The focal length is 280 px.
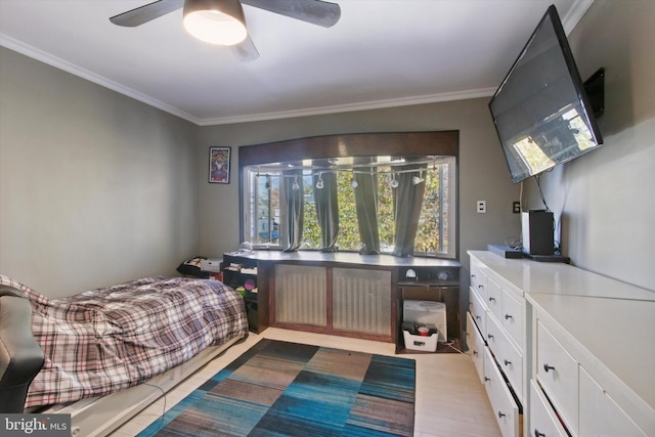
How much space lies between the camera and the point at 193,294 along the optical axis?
2.42 meters

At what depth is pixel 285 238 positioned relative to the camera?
3.51 m

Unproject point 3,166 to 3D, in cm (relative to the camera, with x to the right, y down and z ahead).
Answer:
(-226, -36, 197)

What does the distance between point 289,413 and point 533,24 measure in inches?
114

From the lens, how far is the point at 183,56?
218 cm

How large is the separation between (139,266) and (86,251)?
541 mm

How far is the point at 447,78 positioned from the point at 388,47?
765mm

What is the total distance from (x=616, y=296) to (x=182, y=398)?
8.02 ft

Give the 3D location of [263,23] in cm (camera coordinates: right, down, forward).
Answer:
(-40, -123, 177)

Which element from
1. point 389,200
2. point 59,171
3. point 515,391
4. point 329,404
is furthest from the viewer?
point 389,200

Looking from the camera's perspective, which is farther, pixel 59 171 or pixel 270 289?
pixel 270 289

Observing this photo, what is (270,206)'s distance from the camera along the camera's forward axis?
3602 mm

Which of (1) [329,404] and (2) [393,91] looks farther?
(2) [393,91]

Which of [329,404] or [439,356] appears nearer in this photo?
[329,404]

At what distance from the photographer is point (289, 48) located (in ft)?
6.76

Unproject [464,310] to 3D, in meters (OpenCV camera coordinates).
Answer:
(1.34, 0.90, 2.76)

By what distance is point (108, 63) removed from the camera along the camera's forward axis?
90.7 inches

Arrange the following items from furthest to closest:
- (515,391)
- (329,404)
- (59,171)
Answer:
(59,171)
(329,404)
(515,391)

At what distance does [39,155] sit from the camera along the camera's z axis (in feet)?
7.07

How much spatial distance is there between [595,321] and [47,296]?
130 inches

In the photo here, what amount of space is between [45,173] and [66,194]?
20cm

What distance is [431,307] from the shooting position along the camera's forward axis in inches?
106

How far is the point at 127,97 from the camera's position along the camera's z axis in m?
2.79
